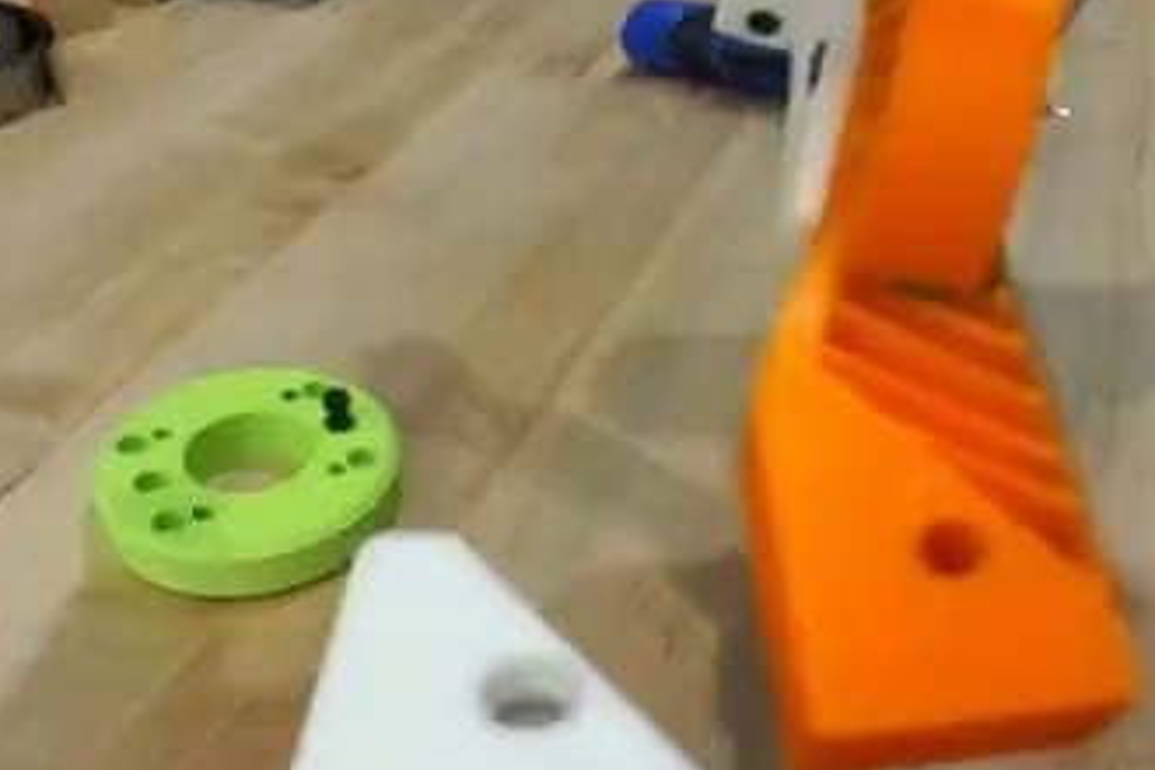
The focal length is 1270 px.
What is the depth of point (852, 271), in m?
0.17
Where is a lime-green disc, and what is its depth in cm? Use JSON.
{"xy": [246, 470], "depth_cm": 40.4}
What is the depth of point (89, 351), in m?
0.45
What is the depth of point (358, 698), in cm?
13.0
